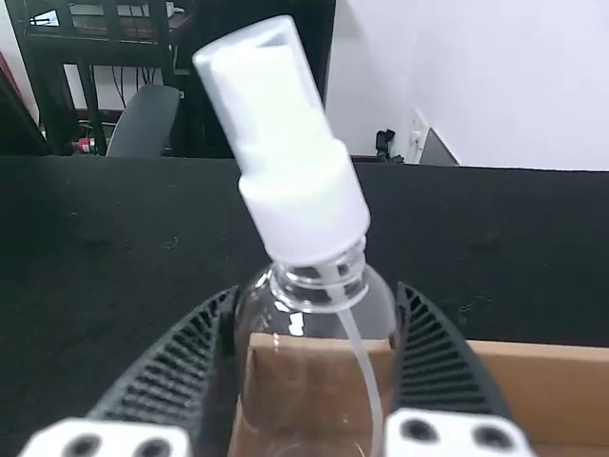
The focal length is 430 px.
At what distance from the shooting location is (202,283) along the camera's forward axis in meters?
0.228

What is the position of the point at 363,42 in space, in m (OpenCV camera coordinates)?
(0.228, -0.636, 1.519)

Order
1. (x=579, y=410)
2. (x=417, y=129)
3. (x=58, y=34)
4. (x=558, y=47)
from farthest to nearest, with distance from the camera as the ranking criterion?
(x=417, y=129), (x=58, y=34), (x=558, y=47), (x=579, y=410)

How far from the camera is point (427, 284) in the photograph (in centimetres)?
23.9

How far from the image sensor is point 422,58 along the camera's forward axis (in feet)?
4.501

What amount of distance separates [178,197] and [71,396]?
0.144 m

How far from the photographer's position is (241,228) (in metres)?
0.264

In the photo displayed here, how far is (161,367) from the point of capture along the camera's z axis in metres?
0.096

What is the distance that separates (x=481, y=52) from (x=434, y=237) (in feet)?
2.955

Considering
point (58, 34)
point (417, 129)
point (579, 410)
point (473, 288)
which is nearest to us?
point (579, 410)

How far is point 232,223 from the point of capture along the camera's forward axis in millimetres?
268

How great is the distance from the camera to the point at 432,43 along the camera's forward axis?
128.7cm

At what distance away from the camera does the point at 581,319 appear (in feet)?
0.739

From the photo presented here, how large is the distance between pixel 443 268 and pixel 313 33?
1.466 meters

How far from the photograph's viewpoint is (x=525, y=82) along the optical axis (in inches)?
32.87

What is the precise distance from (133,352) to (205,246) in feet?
0.249

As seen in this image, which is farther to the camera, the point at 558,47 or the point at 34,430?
the point at 558,47

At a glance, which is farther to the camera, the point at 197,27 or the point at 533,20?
the point at 197,27

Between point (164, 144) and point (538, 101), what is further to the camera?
point (538, 101)

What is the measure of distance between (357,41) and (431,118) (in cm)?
43.7

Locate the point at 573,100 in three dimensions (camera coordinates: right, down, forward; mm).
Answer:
(447, -201, 705)

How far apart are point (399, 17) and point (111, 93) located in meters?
1.015

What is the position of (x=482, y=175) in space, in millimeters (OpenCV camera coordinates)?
(142, -37, 335)
